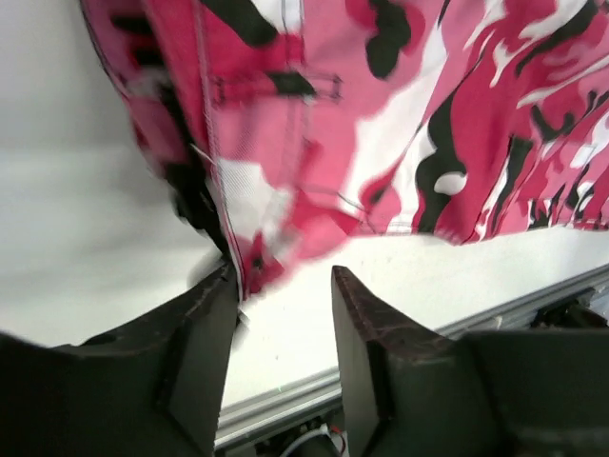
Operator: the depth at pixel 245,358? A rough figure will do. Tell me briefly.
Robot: It's roughly 0.33 m from the lens.
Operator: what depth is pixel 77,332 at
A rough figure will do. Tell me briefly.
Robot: About 0.23 m.
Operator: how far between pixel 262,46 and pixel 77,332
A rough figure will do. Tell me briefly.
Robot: Looks like 0.20 m.
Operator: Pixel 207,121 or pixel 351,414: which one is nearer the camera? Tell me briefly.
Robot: Looks like pixel 351,414.
